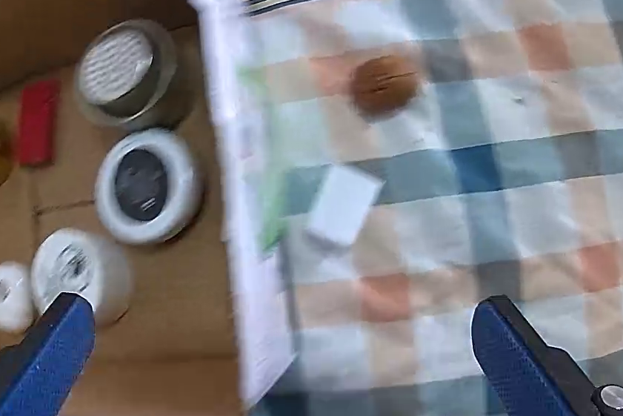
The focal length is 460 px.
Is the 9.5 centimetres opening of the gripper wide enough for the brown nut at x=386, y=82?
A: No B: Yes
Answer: B
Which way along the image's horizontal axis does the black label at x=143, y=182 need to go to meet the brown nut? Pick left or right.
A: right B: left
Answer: A
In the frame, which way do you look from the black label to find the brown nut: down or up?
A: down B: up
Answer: B
